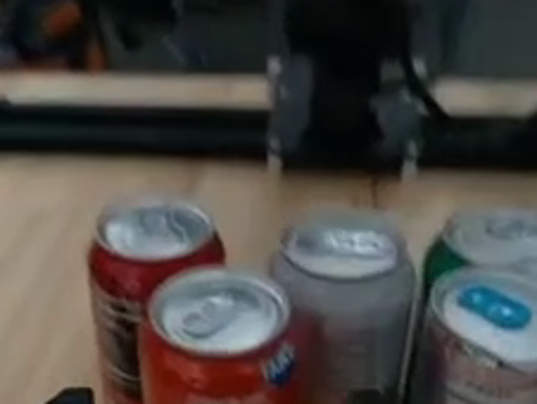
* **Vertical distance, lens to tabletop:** 309mm
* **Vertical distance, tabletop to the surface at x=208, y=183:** 0mm
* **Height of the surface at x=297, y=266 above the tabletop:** 118mm
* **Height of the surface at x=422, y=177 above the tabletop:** 0mm
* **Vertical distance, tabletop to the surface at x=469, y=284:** 131mm
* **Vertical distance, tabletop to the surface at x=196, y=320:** 122mm
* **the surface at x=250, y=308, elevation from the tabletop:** 122mm
